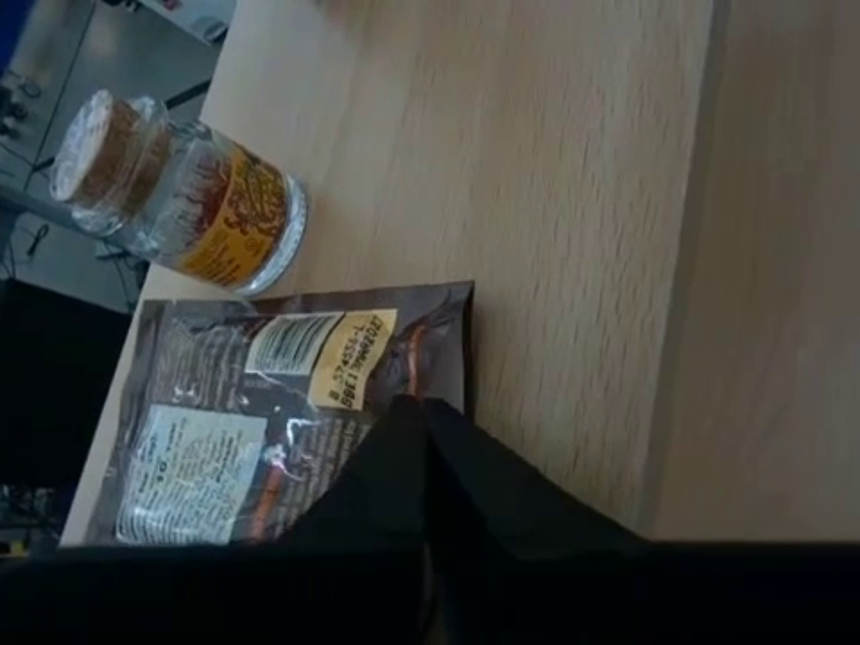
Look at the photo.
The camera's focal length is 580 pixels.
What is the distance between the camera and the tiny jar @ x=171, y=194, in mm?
around 150 millimetres
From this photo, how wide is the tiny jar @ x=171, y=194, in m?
around 0.039 metres
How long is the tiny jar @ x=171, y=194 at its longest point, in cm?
around 6.6 centimetres
